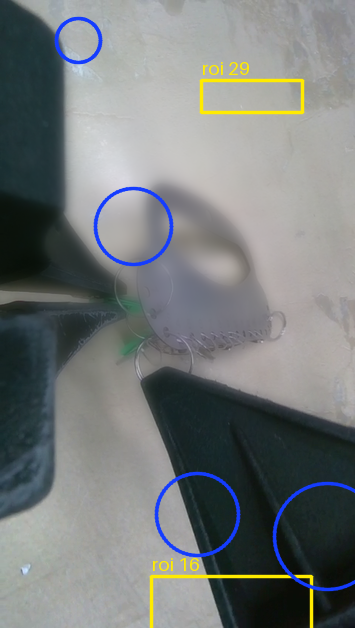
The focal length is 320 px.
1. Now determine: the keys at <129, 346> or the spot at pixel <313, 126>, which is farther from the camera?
spot at pixel <313, 126>
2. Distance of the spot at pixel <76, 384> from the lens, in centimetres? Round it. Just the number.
19
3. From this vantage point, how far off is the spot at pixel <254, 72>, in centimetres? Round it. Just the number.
23
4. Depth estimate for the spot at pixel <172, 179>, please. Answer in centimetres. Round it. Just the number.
20
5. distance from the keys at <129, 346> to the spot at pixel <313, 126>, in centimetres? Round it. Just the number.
22
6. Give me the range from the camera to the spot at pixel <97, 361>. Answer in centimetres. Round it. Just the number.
19
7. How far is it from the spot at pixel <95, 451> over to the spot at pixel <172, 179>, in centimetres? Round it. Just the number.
18
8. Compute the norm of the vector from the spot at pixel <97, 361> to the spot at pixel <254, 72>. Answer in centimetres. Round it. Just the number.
23
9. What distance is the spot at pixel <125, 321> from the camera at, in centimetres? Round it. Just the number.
20
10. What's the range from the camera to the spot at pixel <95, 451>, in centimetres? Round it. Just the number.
19
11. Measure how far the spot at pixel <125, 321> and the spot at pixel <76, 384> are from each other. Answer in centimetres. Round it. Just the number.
5
